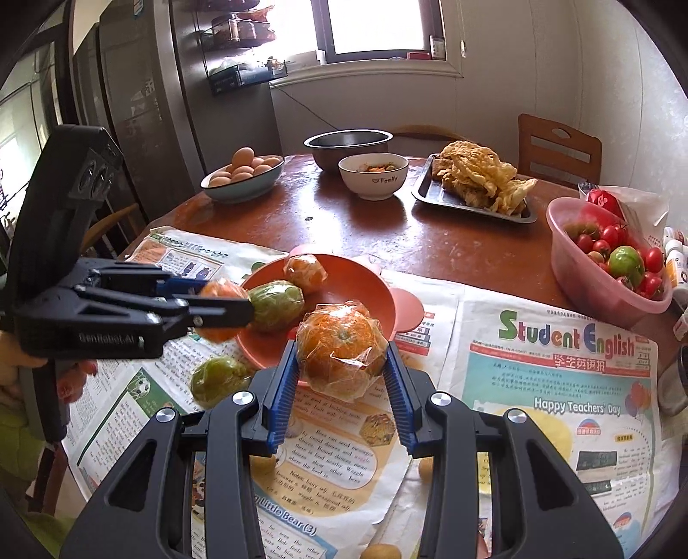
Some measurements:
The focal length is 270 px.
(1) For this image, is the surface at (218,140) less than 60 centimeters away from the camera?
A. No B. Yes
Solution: A. No
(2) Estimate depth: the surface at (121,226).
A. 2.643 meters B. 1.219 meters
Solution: B. 1.219 meters
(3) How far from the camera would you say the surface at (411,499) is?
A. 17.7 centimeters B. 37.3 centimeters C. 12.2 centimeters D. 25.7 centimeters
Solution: C. 12.2 centimeters
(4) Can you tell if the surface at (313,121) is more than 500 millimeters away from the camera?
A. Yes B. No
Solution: A. Yes
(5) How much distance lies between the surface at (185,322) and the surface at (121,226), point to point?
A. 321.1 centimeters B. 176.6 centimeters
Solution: B. 176.6 centimeters
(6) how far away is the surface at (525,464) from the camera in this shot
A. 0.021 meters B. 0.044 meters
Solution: B. 0.044 meters
